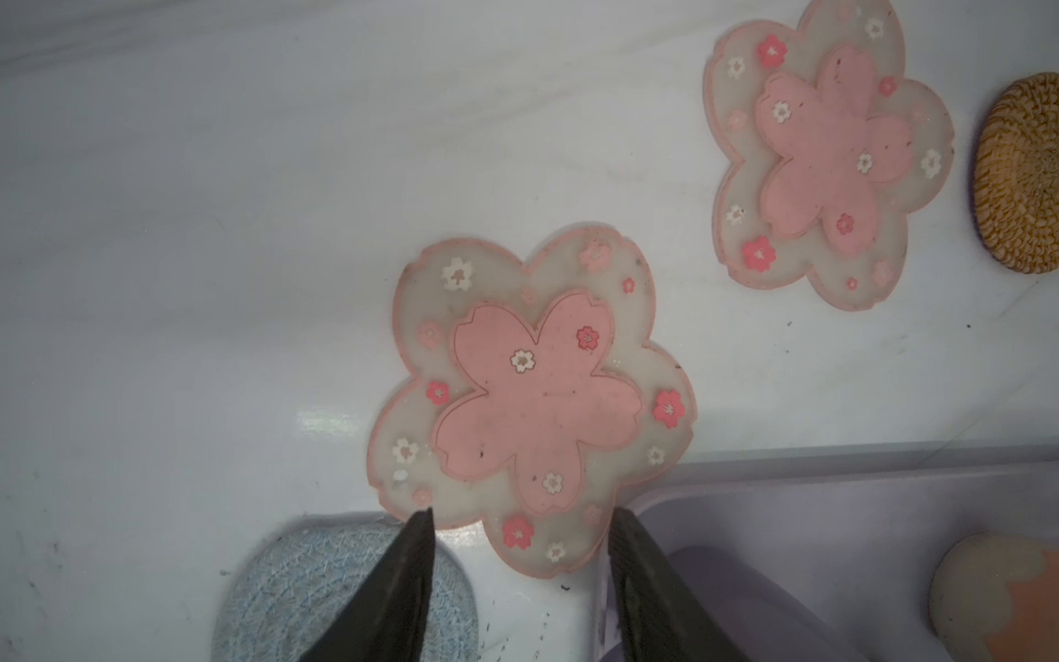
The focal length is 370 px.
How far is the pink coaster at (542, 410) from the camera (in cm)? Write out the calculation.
True size ≈ 14.6 cm
Edges: (509, 564), (567, 233)
Size in the image = √((567 - 509)² + (564 - 233)²) = 336 px
Distance from the camera = focal length × true size / size in the image = 370 × 14.6 / 336 = 16.1 cm
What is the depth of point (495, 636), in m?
0.18
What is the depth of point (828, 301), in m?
0.20
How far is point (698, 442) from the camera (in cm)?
18.9
